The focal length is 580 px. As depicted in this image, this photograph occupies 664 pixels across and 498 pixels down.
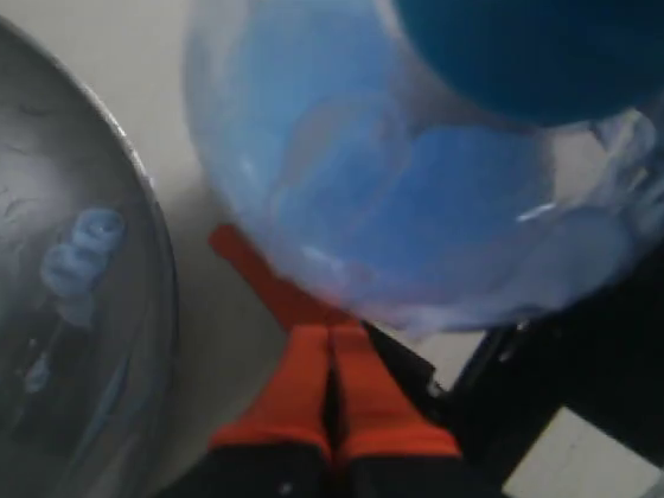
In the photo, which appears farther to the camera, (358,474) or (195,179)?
(195,179)

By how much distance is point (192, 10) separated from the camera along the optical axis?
25.4 centimetres

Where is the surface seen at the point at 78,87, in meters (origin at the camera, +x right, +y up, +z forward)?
(-0.096, 0.061, 0.220)

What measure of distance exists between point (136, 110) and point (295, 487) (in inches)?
8.11

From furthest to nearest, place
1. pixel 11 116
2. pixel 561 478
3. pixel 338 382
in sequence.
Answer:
pixel 561 478
pixel 11 116
pixel 338 382

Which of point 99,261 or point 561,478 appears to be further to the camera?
point 561,478

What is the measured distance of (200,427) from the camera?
233 mm

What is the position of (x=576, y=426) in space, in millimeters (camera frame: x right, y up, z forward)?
(123, -88, 301)

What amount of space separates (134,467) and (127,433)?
12mm

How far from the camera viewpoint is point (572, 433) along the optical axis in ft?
0.985

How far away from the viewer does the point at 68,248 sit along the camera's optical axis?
0.723ft

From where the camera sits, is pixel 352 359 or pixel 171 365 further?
pixel 171 365

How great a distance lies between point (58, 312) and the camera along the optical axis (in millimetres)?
217

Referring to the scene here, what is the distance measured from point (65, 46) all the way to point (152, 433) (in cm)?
15.5

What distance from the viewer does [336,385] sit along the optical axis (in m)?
0.101

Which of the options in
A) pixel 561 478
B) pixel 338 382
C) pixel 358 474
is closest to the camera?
pixel 358 474

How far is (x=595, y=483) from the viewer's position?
30.2cm

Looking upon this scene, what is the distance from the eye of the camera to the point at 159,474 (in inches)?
8.88

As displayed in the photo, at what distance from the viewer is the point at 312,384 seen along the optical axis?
0.305 ft

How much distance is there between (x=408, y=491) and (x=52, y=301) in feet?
0.611

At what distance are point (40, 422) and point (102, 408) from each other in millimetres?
20

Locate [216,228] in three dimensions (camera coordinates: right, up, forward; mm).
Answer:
(-48, 9, 241)

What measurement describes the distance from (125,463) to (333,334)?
0.140 meters
